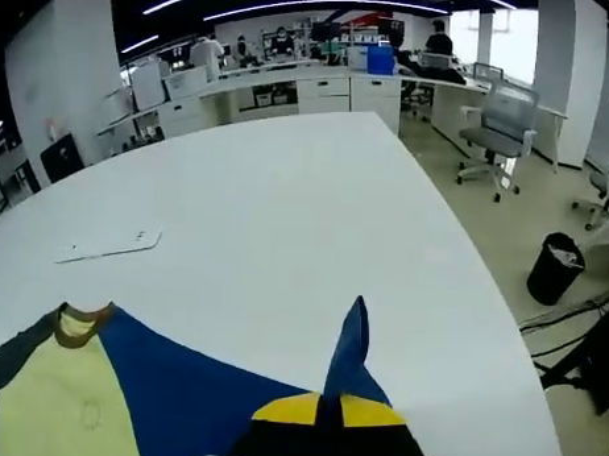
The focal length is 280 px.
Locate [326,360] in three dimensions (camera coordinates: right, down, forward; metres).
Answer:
(0.018, 0.116, 0.224)

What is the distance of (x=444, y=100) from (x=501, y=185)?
120.1 centimetres

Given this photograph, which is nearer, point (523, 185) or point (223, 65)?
point (523, 185)

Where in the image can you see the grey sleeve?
(0, 367)

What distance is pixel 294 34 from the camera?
4536 mm

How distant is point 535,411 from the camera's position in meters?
0.140

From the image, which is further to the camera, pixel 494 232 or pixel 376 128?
pixel 494 232

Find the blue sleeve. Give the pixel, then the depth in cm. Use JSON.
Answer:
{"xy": [204, 388], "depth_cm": 20.4}

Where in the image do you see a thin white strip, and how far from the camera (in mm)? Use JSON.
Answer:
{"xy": [106, 243], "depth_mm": 418}

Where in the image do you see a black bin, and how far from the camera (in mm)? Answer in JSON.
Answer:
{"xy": [554, 266], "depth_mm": 887}

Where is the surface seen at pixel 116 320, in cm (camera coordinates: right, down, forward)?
(-23.1, 10.3, 26.8)

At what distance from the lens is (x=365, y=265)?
0.313 metres

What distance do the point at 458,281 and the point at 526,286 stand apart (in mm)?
1267

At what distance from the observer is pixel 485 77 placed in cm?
290.1

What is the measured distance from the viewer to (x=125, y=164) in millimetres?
777

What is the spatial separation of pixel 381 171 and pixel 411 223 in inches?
6.48

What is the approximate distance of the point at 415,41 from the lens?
4630 millimetres

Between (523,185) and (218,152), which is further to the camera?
(523,185)

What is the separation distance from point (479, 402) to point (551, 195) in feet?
8.726

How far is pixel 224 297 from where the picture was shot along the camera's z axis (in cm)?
29.5

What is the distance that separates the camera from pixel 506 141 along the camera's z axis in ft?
5.413

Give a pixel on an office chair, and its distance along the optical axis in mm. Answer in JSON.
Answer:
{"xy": [497, 131], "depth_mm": 1781}
